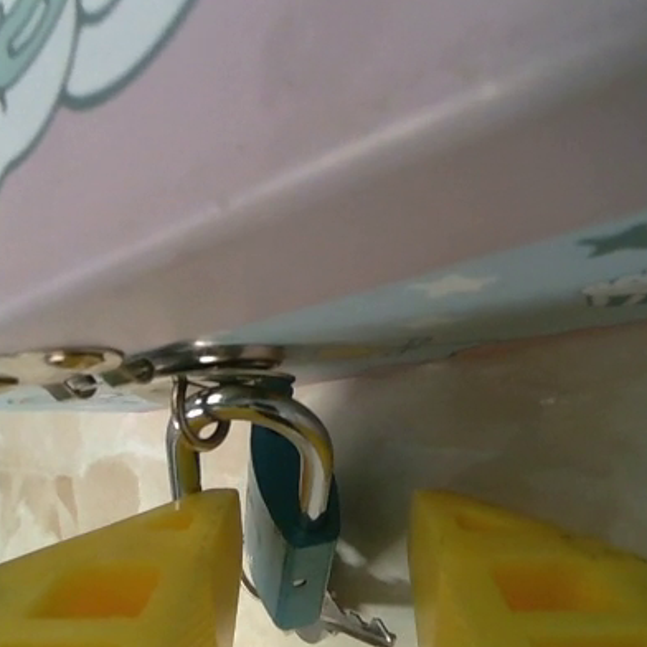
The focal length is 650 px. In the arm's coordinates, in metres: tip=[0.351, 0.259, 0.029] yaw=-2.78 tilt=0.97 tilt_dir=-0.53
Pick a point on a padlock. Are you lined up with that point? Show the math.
Padlock: pixel (289, 542)
Where the gripper would land if lowered vertically: (326, 521)
Gap right in the picture ≈ -0.002 m
Gap up in the picture ≈ -0.003 m
Picture right, in the arm's axes = (cos(yaw), sin(yaw)) = (cos(-2.78), sin(-2.78)) = (-0.935, -0.354)
Picture up, in the arm's axes = (-sin(yaw), cos(yaw)) = (0.354, -0.935)
Move = gap right × picture right + gap up × picture up = -0.002 × (-0.935, -0.354) + (-0.003) × (0.354, -0.935) = (0.001, 0.004) m
New position = tip + move = (0.351, 0.259) + (0.001, 0.004) = (0.352, 0.263) m
Length of the move = √(0.001² + 0.004²) = 0.004 m
Lined up (within 0.02 m)? 0.004 < 0.02, so yes
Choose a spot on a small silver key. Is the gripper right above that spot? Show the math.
Small silver key: pixel (358, 629)
Where the gripper would land if lowered vertically: (326, 521)
Gap right in the picture ≈ -0.008 m, ignoring height (the point only appears right of the landing spot because of the viewpoint)
Gap up in the picture ≈ -0.019 m
Picture right, in the arm's axes = (cos(yaw), sin(yaw)) = (cos(-2.78), sin(-2.78)) = (-0.935, -0.354)
Picture up, in the arm's axes = (-sin(yaw), cos(yaw)) = (0.354, -0.935)
Move = gap right × picture right + gap up × picture up = -0.008 × (-0.935, -0.354) + (-0.019) × (0.354, -0.935) = (0.001, 0.021) m
New position = tip + move = (0.351, 0.259) + (0.001, 0.021) = (0.352, 0.280) m
Length of the move = √(0.001² + 0.021²) = 0.021 m
Lined up (within 0.02 m)? 0.021 ≥ 0.02, so no
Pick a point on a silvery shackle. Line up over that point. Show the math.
Silvery shackle: pixel (289, 426)
Where the gripper would land if lowered vertically: (326, 521)
Gap right in the picture ≈ 0.007 m, ignoring height (the point only appears left of the landing spot because of the viewpoint)
Gap up in the picture ≈ 0.012 m
Picture right, in the arm's axes = (cos(yaw), sin(yaw)) = (cos(-2.78), sin(-2.78)) = (-0.935, -0.354)
Picture up, in the arm's axes = (-sin(yaw), cos(yaw)) = (0.354, -0.935)
Move = gap right × picture right + gap up × picture up = 0.007 × (-0.935, -0.354) + 0.012 × (0.354, -0.935) = (-0.002, -0.014) m
New position = tip + move = (0.351, 0.259) + (-0.002, -0.014) = (0.349, 0.245) m
Length of the move = √((-0.002)² + (-0.014)²) = 0.014 m
Lined up before the move (within 0.02 m)? 0.014 < 0.02, so yes
